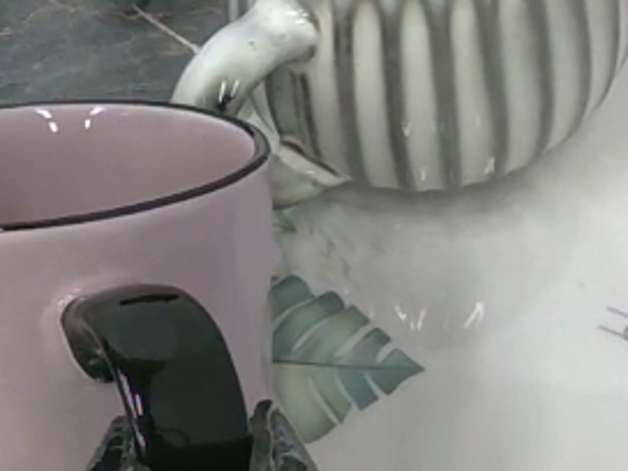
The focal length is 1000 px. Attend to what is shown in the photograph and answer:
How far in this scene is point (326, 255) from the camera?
0.265 meters

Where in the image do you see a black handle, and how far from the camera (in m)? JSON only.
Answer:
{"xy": [178, 423], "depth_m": 0.123}

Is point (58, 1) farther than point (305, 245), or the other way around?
point (58, 1)

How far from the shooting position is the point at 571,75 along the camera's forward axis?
23.1 cm

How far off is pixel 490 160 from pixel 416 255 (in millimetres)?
34

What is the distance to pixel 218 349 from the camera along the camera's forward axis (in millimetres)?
131

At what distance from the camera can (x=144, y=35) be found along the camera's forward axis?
33.0 cm

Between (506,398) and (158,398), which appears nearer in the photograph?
(158,398)

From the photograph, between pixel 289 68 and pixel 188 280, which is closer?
pixel 188 280

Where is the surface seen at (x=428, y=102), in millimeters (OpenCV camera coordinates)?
(24, -28, 224)

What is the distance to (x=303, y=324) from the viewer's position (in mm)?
254

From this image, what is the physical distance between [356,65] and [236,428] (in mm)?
116

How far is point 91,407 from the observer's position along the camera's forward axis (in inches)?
5.77

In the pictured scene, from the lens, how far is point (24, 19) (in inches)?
13.41

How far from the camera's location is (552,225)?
0.264 meters

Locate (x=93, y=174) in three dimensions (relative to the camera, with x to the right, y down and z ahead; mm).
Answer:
(-46, -13, 205)

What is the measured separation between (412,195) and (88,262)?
14.8cm

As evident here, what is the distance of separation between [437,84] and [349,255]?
6.0cm
